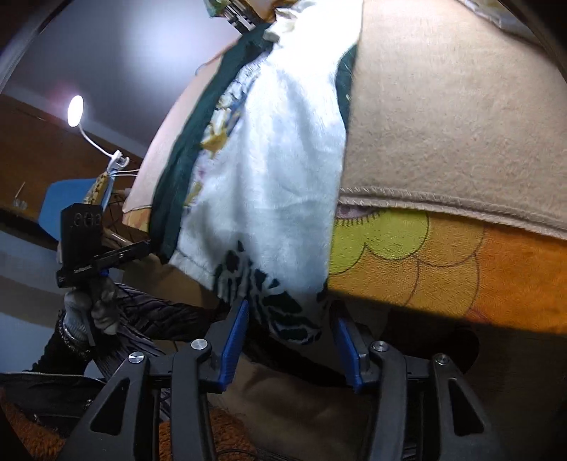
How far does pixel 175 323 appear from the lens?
41.7 centimetres

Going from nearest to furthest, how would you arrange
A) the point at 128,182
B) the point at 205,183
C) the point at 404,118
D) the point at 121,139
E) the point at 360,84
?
the point at 404,118 → the point at 360,84 → the point at 205,183 → the point at 128,182 → the point at 121,139

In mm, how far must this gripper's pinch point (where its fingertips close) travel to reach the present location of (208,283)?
56

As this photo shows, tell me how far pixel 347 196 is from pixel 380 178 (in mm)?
18

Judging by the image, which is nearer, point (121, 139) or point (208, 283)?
point (208, 283)

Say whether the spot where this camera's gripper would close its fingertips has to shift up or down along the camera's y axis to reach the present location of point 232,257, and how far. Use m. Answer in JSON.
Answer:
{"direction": "up", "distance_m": 0.029}

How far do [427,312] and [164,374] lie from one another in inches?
4.08

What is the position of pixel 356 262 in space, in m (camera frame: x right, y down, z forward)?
(0.031, 0.007, 0.089)

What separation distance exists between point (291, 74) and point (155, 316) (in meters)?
0.49

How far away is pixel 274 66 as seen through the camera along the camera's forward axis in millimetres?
169

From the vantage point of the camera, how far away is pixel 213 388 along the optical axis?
64 millimetres

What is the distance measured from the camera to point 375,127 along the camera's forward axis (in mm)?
96

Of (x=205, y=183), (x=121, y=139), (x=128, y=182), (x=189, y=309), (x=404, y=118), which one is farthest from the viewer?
(x=121, y=139)

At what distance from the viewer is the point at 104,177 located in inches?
22.47

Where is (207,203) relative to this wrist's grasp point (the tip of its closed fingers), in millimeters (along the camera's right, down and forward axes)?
(-59, -68, 27)

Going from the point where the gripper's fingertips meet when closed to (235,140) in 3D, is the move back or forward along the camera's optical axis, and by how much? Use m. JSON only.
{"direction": "forward", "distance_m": 0.032}

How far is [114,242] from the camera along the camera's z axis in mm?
729

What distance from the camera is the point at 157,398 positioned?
2.36 inches

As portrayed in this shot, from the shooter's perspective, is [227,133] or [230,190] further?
[227,133]

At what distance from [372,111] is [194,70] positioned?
0.89 m

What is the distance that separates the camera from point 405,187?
8.1 cm

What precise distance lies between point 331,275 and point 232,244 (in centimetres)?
6.4

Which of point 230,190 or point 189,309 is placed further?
point 189,309

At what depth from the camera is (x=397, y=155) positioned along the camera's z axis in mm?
86

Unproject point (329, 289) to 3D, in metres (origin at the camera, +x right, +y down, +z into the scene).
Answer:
(0.020, 0.020, 0.094)

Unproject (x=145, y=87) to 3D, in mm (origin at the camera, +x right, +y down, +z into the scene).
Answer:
(-682, -778, 691)

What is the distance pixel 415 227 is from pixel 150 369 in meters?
0.12
